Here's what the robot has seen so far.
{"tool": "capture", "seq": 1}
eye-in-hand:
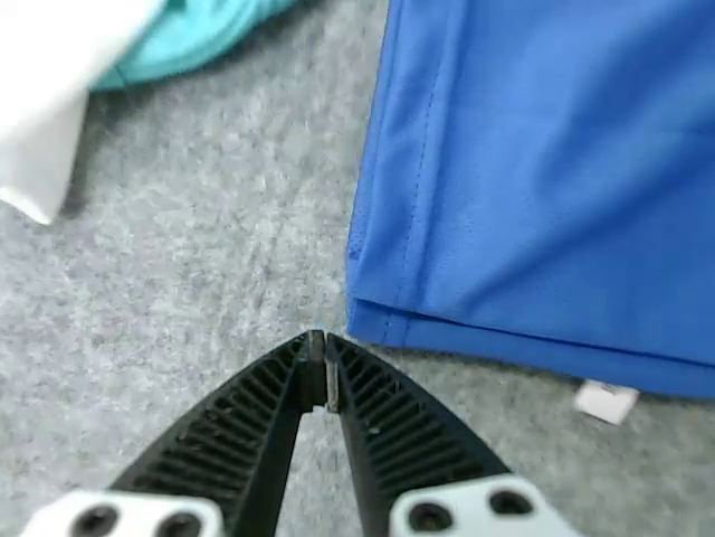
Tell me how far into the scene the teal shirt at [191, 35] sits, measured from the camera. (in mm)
~135 millimetres
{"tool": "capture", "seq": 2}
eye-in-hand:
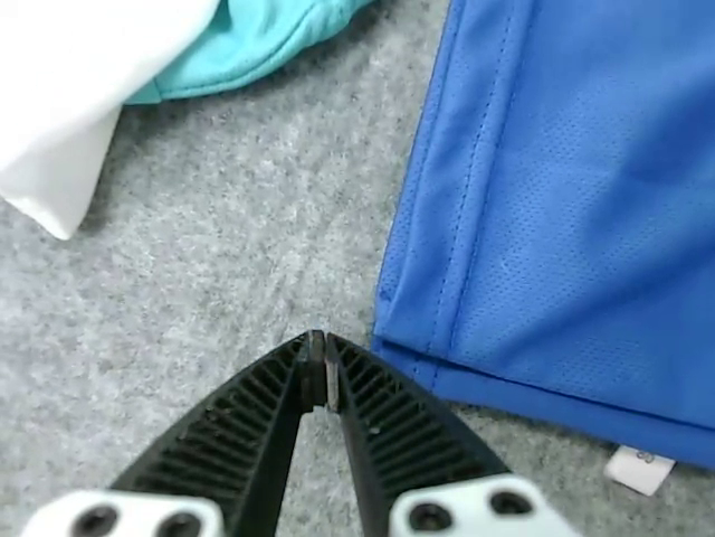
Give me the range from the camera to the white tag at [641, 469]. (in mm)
~134 millimetres
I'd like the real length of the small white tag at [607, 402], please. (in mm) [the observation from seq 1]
~16 millimetres
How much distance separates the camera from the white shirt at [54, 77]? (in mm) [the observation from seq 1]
~127 millimetres
